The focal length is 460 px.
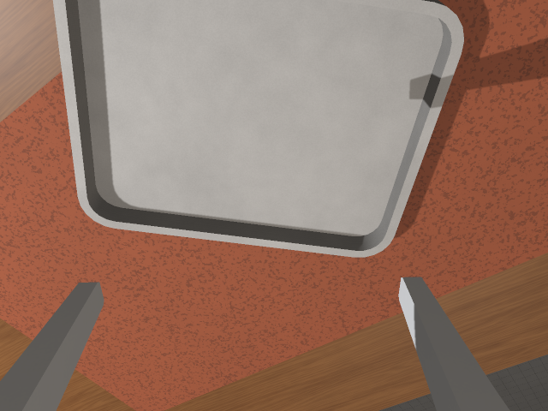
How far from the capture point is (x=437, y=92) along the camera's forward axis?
0.833 ft

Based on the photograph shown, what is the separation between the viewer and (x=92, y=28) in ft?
0.83

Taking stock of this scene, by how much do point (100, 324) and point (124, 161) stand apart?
170mm

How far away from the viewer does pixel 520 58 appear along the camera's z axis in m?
0.26

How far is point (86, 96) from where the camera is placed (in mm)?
276

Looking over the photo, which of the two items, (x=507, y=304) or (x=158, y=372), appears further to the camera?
(x=158, y=372)

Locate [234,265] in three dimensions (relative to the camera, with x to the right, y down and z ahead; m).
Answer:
(-0.031, 0.047, 0.356)

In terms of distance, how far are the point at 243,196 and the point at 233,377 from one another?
8.20 inches

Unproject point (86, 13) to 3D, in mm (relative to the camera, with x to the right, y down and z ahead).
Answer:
(-101, -104, 250)

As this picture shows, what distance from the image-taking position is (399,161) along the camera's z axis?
0.975ft

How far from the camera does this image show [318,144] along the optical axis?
0.956ft

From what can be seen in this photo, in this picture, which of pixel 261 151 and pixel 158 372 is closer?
pixel 261 151

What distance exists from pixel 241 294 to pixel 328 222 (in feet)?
0.33

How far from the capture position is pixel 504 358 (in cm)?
41.2

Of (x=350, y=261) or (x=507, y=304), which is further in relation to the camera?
(x=507, y=304)

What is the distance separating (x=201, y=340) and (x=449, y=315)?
8.40 inches

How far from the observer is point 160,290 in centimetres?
37.3
